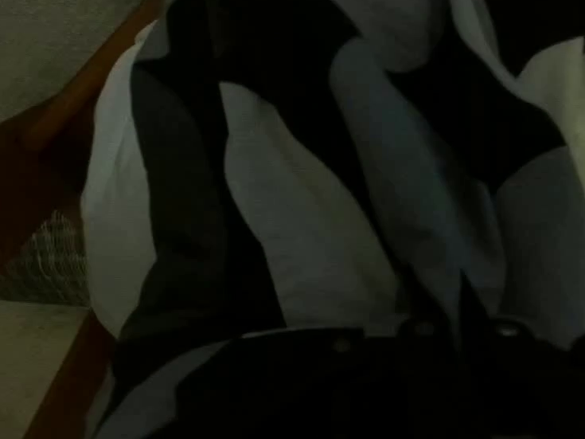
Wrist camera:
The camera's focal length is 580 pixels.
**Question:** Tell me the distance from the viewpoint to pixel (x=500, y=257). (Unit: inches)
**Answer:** 5.6 in

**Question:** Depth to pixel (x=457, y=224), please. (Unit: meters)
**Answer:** 0.141 m

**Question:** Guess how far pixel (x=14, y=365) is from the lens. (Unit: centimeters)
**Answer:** 109.2 cm

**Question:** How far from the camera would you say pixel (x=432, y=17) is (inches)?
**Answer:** 6.4 in

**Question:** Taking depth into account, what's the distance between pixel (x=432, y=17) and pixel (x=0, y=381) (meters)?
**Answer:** 1.165 m

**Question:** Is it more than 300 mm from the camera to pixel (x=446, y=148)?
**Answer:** No

